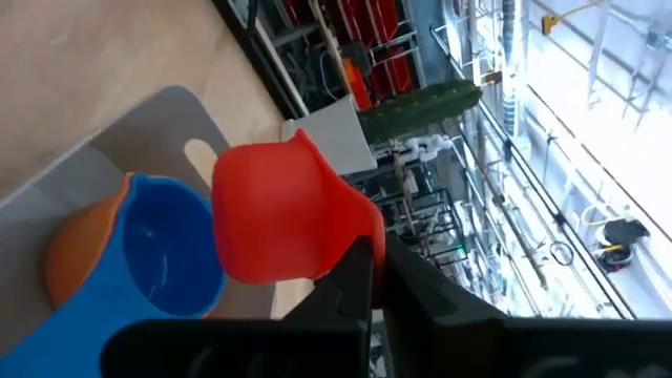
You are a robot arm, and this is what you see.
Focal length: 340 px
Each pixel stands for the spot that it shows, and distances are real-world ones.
| Distance (pixel (546, 282), pixel (28, 250)) | 4.6 metres. |
| less depth (pixel (12, 135) vs pixel (537, 64)) | Pixel (12, 135). |
| less depth (pixel (284, 171) vs pixel (555, 108)) | Pixel (284, 171). |
| d(pixel (537, 64), pixel (284, 171)) | 4.6 metres. |
| true distance pixel (555, 108) to pixel (625, 55) | 1.0 metres. |
